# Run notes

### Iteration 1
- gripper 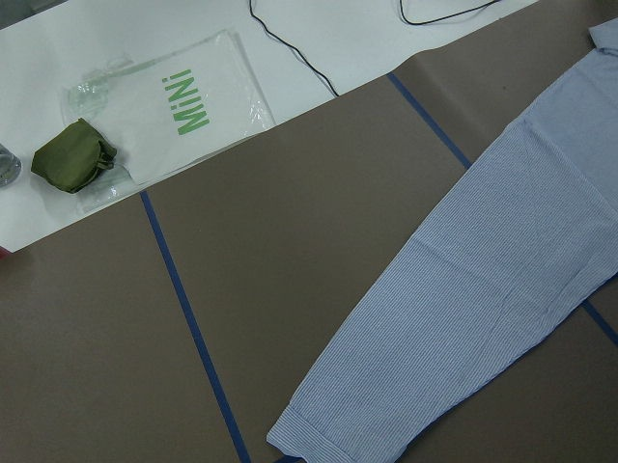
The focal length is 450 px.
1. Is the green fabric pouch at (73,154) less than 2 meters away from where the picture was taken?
Yes

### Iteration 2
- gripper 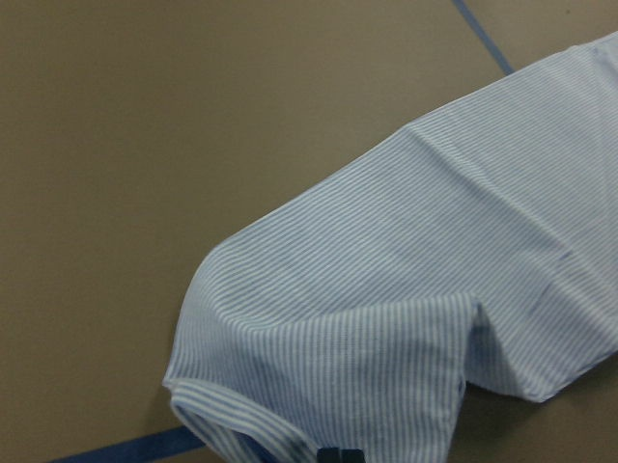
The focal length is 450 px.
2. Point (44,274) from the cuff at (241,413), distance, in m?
0.120 meters
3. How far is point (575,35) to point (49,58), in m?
0.464 meters
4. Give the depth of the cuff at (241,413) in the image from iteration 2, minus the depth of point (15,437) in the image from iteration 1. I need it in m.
-0.324 meters
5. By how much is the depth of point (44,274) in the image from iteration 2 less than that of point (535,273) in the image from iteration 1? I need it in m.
0.297 meters
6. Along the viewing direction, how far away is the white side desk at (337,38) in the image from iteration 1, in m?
0.871 meters
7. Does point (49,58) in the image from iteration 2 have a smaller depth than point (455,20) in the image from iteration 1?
Yes
